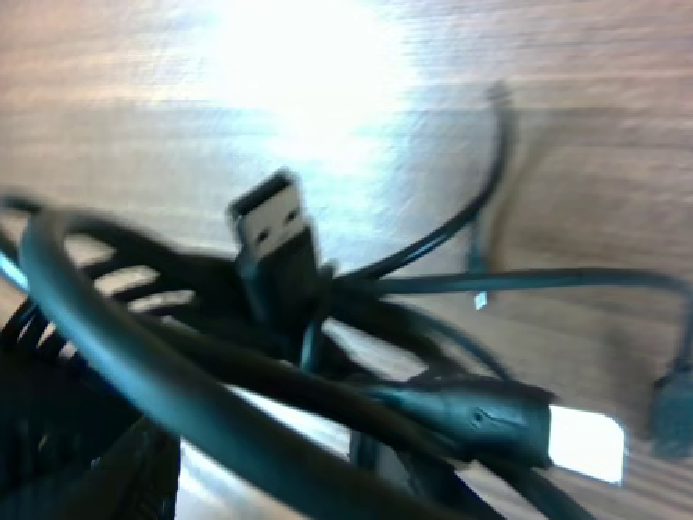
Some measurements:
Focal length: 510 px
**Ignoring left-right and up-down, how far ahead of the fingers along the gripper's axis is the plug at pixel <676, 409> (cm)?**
Around 7.5 cm forward.

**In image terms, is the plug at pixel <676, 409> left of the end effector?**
no

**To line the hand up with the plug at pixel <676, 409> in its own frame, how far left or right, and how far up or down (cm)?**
Move 15.2 cm right and 6.7 cm down.

